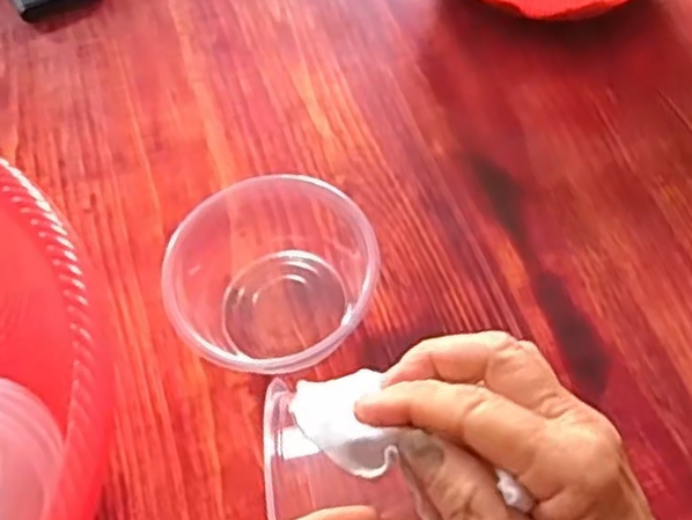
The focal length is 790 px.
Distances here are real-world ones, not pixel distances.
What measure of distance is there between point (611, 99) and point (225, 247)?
291 mm

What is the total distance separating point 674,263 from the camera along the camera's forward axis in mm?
490

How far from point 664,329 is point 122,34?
44.5 cm

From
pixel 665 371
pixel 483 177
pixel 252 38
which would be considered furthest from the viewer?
pixel 252 38

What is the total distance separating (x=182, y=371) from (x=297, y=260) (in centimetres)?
9.3

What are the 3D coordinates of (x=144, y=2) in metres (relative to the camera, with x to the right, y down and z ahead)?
(-0.159, -0.205, 0.623)

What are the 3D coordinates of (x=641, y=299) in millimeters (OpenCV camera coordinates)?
(184, 24, 482)

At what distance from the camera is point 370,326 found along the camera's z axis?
48.7 cm

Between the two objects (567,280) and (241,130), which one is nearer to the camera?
(567,280)

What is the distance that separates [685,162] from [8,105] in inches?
18.96

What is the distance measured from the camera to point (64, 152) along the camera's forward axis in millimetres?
562

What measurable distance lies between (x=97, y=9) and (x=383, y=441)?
0.47 meters

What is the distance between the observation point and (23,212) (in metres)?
0.40

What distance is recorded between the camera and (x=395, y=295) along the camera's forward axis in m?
0.49

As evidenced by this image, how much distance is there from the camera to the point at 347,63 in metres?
0.58

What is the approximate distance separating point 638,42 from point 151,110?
1.202 feet

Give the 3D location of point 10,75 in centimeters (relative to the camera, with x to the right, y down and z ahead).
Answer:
(-24.4, -13.7, 59.6)

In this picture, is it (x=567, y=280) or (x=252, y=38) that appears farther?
(x=252, y=38)

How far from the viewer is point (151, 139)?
0.56 m

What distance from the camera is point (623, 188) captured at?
518 millimetres

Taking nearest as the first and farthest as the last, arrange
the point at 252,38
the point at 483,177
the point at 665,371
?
the point at 665,371, the point at 483,177, the point at 252,38

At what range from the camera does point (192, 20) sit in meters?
0.61

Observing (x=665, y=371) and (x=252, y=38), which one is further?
(x=252, y=38)
